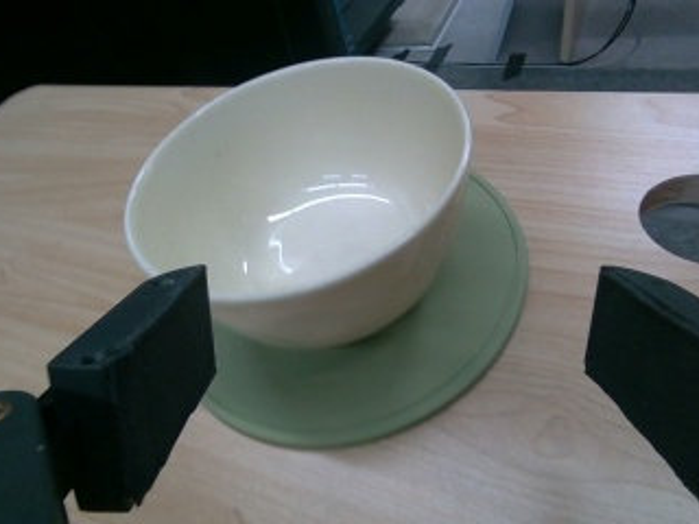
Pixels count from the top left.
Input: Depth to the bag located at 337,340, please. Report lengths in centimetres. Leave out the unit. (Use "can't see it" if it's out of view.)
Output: can't see it
